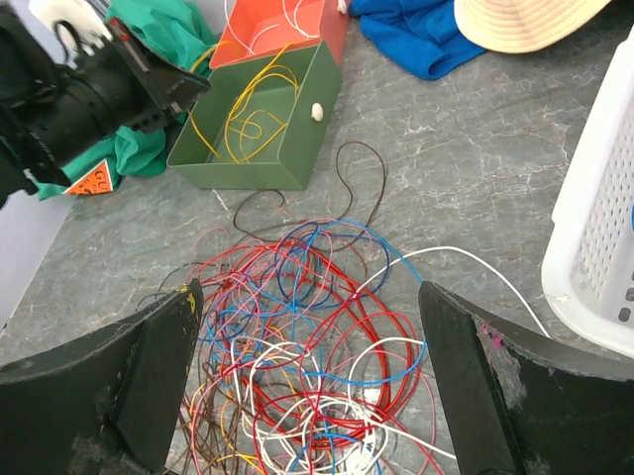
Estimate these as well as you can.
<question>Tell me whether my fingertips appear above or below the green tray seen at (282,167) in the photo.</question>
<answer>Below.</answer>
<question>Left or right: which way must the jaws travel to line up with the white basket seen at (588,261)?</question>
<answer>right</answer>
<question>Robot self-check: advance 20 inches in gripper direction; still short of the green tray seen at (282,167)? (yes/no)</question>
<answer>No.</answer>
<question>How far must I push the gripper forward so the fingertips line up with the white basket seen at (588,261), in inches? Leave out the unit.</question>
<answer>2.4</answer>
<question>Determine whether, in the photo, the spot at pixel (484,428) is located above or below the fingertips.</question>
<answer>Below.</answer>
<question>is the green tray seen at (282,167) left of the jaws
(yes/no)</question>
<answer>Yes.</answer>
